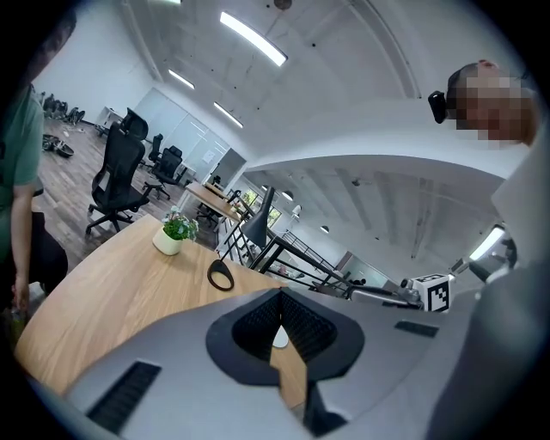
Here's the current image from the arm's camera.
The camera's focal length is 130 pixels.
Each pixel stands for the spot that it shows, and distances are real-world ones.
direct distance the spot at pixel column 330, row 143–the spot at pixel column 216, row 250:
247 cm
direct distance the spot at pixel column 194, row 158–the spot at pixel column 243, row 131:
213 cm
direct distance the spot at pixel column 311, row 155–the spot at pixel column 192, row 159:
448 cm
